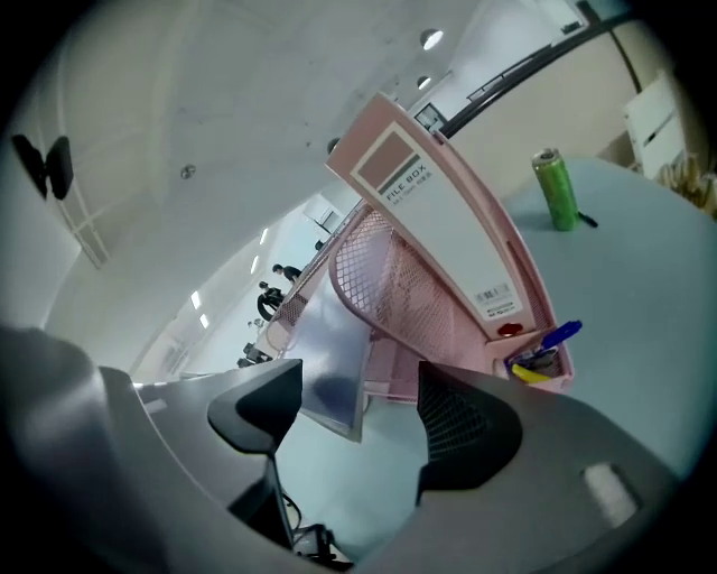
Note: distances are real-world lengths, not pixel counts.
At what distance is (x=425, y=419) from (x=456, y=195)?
139 millimetres

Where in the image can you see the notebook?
[331,370]

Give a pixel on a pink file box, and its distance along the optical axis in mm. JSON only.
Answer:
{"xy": [448, 224], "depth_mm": 102}

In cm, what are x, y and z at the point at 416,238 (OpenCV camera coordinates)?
(4.1, -3.0, 11.7)

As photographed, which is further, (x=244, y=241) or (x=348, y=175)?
(x=244, y=241)

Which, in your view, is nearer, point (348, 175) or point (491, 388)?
point (491, 388)

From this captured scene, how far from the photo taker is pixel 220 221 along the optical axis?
87.19 inches

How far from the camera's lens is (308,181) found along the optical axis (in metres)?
3.939

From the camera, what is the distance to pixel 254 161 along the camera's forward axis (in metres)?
2.617

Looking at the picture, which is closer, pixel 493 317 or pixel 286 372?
pixel 286 372

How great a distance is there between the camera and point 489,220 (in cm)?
9.1

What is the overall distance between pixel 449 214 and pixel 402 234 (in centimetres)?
3.6

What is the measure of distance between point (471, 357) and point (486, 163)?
488mm

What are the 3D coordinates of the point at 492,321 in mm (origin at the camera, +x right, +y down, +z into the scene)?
(142, 44, 150)

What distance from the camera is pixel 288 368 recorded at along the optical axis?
85 mm

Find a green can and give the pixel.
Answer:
(556, 190)

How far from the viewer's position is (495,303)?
0.438 feet

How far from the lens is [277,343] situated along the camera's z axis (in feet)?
5.059

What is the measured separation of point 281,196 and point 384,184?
401.6 centimetres

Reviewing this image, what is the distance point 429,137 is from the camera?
0.072 meters
